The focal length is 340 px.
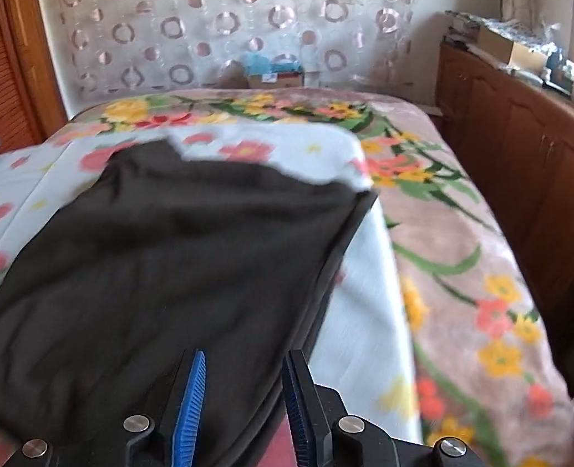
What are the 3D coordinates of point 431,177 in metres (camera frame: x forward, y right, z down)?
(0.916, 0.412, -0.165)

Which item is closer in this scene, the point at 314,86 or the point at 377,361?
the point at 377,361

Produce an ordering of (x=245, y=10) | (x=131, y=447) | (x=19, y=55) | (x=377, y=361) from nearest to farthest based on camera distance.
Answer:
(x=131, y=447)
(x=377, y=361)
(x=19, y=55)
(x=245, y=10)

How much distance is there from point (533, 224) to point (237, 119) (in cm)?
124.6

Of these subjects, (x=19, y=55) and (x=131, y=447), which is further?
(x=19, y=55)

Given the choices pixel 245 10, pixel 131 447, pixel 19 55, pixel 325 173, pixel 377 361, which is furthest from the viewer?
pixel 245 10

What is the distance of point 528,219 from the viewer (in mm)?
1183

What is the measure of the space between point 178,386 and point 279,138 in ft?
1.455

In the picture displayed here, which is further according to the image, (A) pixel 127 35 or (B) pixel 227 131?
(A) pixel 127 35

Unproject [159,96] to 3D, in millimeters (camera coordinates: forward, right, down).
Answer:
(1455, -571, -658)

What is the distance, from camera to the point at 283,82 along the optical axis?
1906 mm

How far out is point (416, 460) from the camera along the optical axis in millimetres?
61

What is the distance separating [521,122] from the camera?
117.3 centimetres

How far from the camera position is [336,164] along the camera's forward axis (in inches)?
17.04

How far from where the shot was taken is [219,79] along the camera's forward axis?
2102mm

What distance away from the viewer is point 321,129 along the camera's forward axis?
51.4 centimetres

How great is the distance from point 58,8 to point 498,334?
277.9 cm

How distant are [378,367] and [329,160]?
0.281m

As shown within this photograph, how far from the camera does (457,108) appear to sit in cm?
172.7

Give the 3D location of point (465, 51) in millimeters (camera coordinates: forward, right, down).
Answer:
(1560, 1023, -1038)

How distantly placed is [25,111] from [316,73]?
169.5cm

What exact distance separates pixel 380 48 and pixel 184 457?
235.8 centimetres

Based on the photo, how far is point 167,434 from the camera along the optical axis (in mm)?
63
